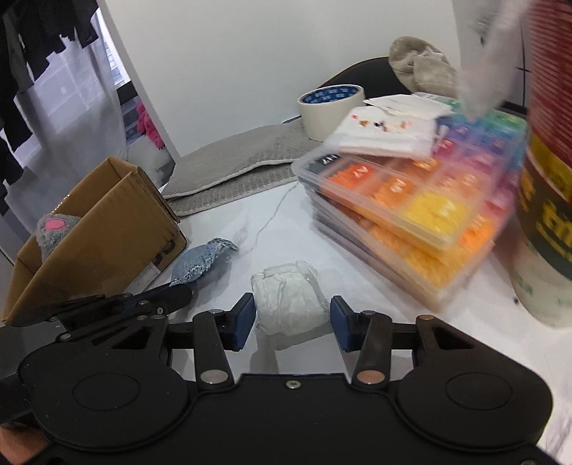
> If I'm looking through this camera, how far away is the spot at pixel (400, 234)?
about 129 millimeters
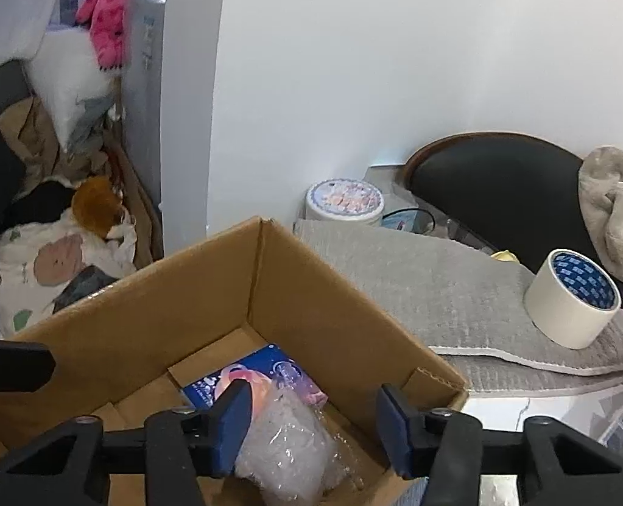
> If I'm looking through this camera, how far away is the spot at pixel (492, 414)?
about 307 millimeters
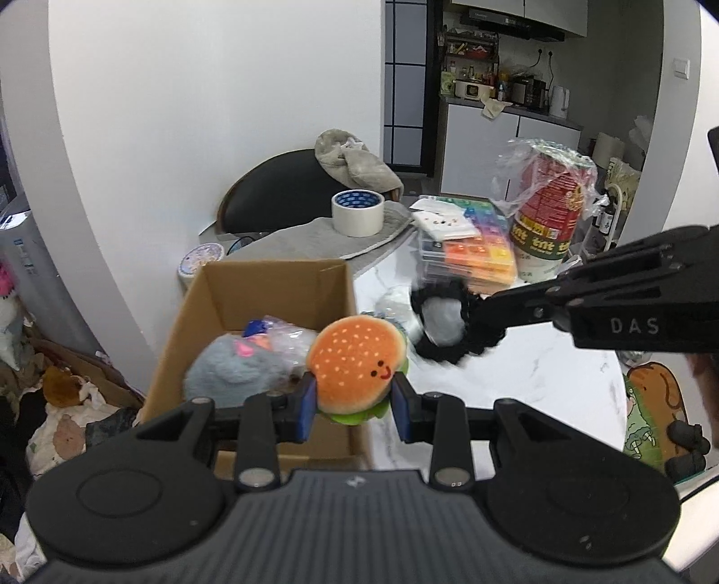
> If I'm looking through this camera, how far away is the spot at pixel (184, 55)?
about 578 millimeters
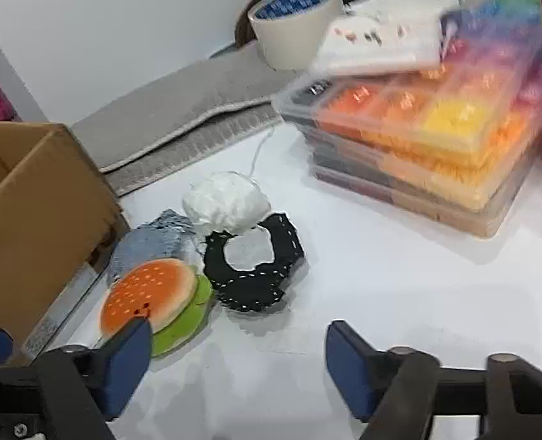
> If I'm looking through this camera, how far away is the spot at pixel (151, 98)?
about 456 millimeters
